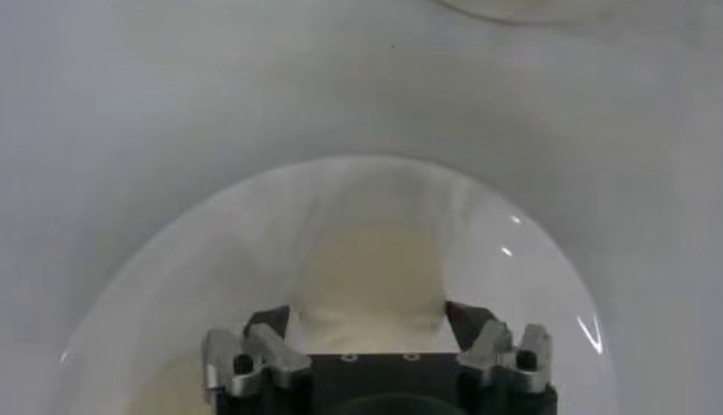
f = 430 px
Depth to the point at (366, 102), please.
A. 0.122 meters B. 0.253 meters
B.
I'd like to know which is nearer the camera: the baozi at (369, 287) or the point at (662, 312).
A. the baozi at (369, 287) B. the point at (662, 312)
A.
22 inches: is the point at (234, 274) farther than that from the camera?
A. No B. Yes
A.
